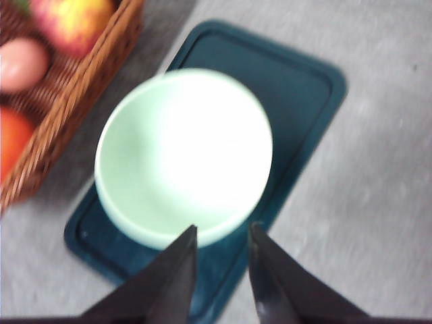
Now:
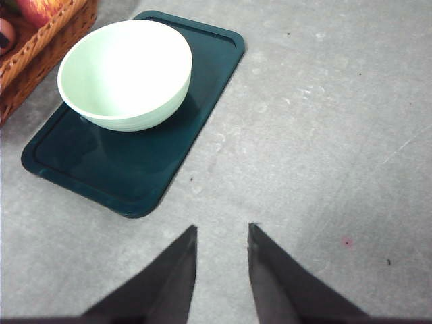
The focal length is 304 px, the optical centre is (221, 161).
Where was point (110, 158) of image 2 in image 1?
hidden
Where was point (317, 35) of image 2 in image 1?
out of view
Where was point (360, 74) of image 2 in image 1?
out of view
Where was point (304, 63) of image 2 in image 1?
out of view
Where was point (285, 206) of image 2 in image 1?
out of view
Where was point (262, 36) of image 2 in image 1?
[374, 68]
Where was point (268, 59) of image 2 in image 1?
[380, 112]
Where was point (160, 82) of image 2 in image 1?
[225, 149]
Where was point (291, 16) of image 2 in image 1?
[422, 34]
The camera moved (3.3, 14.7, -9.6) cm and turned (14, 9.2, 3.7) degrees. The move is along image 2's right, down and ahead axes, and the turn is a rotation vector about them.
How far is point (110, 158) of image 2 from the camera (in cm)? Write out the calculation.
Match in image 1: hidden, so can't triangulate
Depth ≈ 32.4 cm
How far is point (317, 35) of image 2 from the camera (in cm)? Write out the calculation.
Match in image 1: out of view, so can't triangulate
Depth ≈ 40.2 cm
